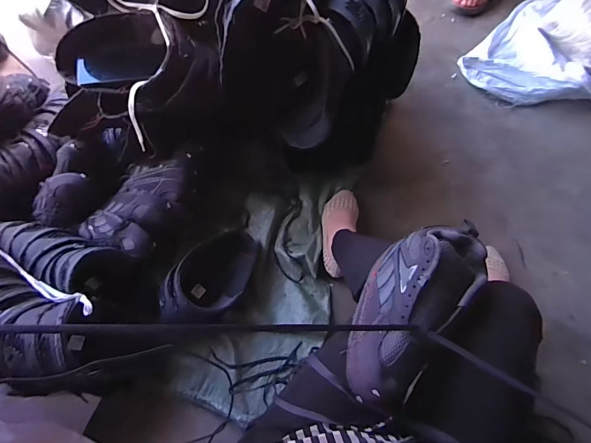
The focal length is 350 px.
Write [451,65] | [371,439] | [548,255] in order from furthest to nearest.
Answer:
[451,65], [548,255], [371,439]

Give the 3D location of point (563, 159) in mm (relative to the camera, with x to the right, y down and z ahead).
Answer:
(859, -200, 1128)

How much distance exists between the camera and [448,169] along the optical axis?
1005 millimetres

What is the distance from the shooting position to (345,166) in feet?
3.159

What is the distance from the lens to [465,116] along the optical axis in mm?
1110

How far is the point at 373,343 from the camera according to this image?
1.418 feet

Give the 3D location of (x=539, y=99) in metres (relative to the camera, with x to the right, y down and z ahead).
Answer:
(0.807, -0.402, 1.164)

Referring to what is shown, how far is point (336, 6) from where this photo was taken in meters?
0.671

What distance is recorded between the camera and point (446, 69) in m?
1.231

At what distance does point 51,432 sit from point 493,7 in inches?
72.92

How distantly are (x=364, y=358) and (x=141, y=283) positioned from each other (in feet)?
1.916

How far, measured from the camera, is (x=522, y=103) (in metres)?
1.175

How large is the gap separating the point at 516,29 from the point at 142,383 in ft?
5.371

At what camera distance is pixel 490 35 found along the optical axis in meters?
1.238

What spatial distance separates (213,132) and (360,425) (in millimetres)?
691

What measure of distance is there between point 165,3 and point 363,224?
2.185 feet

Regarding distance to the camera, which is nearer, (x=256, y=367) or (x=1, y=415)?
(x=1, y=415)

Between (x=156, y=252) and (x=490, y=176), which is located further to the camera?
(x=490, y=176)

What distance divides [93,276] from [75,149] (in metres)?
0.298

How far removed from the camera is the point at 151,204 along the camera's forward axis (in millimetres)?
811

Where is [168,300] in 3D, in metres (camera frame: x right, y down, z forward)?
(-0.274, 0.170, 0.760)

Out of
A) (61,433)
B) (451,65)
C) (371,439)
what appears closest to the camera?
(371,439)
